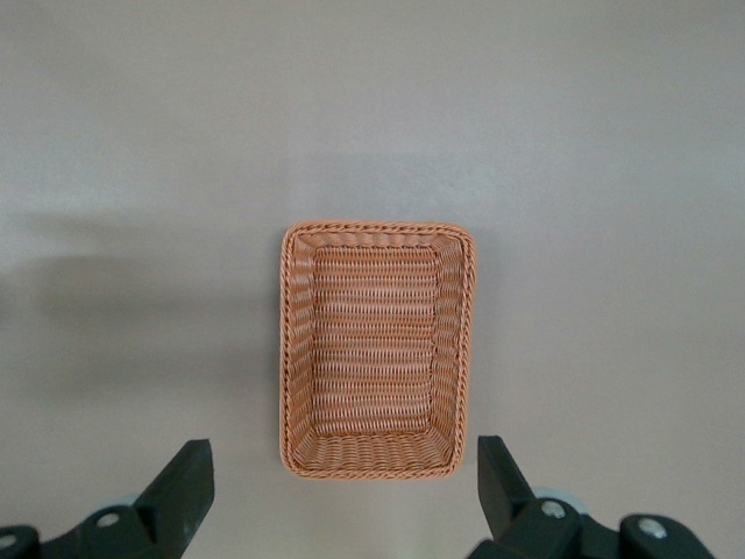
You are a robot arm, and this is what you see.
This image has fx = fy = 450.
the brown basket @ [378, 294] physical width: 24cm
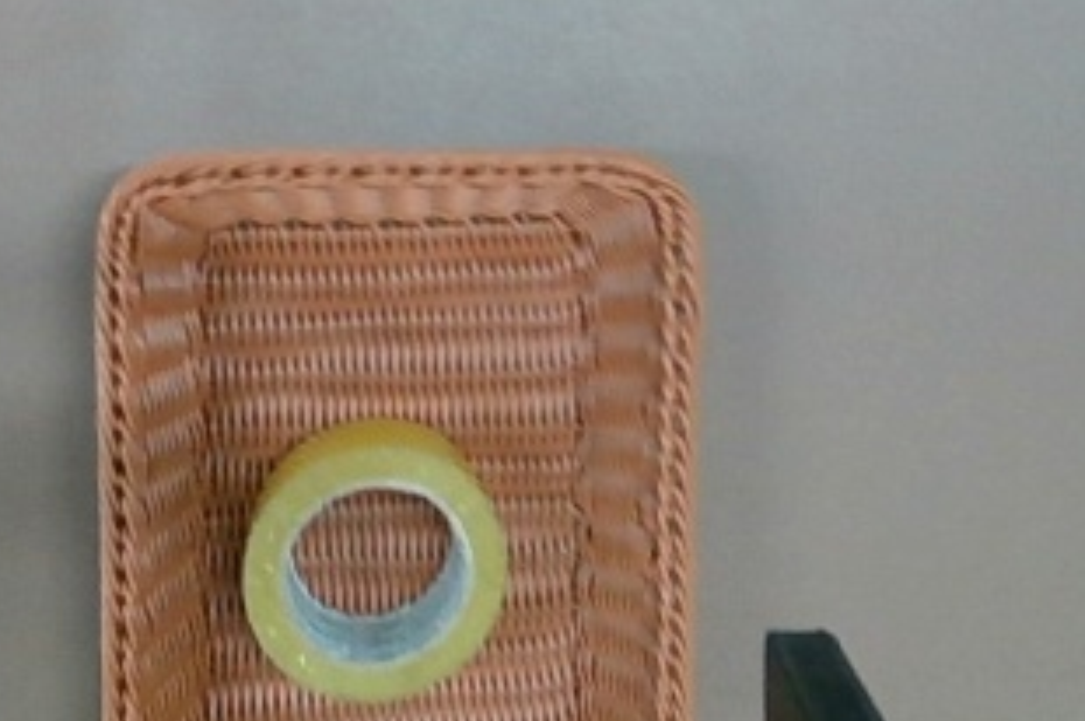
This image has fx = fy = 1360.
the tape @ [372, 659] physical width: 11cm
